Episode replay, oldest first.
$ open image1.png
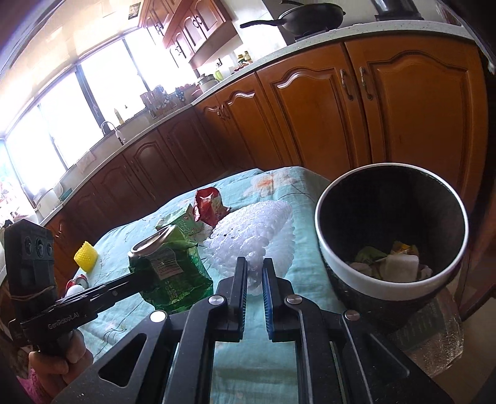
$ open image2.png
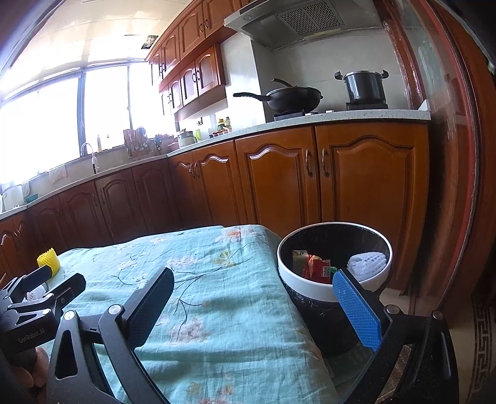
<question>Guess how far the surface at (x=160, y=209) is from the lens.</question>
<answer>5.0 feet.</answer>
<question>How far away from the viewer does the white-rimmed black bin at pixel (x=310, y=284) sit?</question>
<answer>0.7 feet.</answer>
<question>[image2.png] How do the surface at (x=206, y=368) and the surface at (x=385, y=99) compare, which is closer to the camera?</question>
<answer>The surface at (x=206, y=368).</answer>
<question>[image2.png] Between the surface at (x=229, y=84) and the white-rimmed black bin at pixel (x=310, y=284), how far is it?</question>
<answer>4.7 feet.</answer>
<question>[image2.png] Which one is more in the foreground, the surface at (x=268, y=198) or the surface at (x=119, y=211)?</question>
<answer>The surface at (x=268, y=198).</answer>
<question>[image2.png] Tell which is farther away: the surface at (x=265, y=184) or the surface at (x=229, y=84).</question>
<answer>The surface at (x=229, y=84).</answer>
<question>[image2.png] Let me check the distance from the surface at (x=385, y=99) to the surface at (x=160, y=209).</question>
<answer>5.8 feet.</answer>
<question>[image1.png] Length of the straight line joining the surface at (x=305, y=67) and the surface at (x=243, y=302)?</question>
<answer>2.4 feet.</answer>
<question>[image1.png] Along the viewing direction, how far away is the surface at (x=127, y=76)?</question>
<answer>4.5 feet.</answer>
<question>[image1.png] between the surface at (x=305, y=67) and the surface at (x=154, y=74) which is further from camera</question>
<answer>The surface at (x=154, y=74).</answer>
